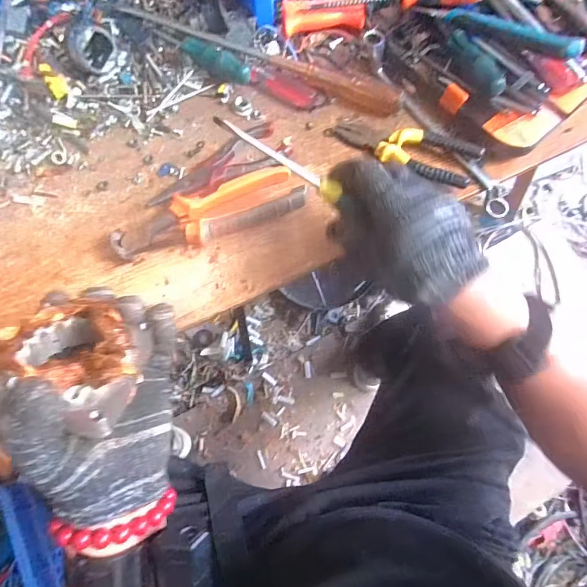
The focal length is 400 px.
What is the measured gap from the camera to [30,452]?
0.734ft

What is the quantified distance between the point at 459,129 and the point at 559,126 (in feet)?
0.38

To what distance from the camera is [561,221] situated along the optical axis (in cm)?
130.0

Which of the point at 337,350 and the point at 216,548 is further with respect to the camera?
the point at 337,350

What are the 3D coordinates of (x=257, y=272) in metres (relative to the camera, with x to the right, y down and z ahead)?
(-0.037, -0.021, 0.407)

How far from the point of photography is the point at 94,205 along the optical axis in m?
0.42

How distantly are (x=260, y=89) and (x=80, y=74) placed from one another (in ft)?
0.67

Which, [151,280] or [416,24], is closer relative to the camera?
[151,280]

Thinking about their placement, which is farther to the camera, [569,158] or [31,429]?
[569,158]

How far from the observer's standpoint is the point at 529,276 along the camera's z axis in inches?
47.65

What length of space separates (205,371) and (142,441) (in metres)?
0.82

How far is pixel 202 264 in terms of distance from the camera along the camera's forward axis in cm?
41.0

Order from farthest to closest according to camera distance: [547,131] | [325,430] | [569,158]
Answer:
[569,158], [325,430], [547,131]

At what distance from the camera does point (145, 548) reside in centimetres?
27.3

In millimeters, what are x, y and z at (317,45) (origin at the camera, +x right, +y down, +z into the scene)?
(30, -307, 498)

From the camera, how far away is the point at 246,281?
1.327 feet

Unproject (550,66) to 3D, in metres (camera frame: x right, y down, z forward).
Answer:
(0.296, -0.262, 0.463)

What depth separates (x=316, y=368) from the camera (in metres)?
1.07

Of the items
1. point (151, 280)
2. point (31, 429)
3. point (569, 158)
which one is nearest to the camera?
point (31, 429)

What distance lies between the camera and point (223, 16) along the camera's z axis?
1.580 feet

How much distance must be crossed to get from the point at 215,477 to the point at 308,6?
0.58 meters

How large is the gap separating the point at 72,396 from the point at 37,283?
20.1 centimetres

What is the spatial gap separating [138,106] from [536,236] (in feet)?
3.98
